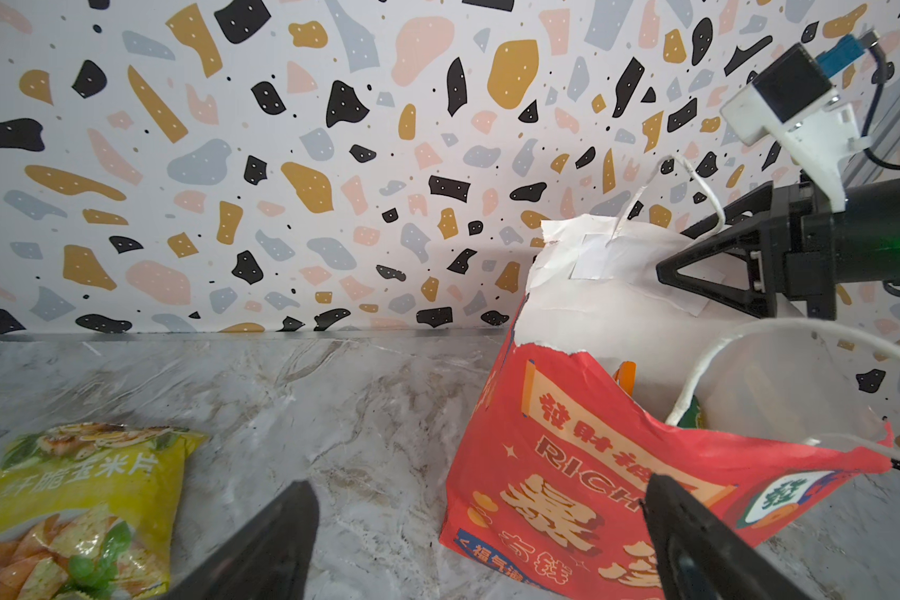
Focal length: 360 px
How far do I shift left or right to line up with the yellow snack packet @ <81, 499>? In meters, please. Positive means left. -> 0.285
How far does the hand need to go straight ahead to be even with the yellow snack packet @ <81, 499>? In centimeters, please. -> 10.2
